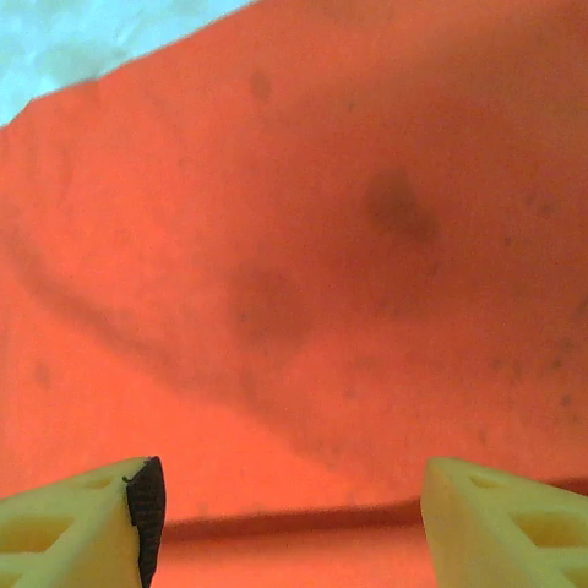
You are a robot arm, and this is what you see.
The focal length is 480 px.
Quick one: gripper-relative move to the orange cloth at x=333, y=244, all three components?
right 0.016 m, up 0.015 m, forward 0.095 m
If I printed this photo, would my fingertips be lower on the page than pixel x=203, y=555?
no
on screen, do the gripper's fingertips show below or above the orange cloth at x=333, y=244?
below
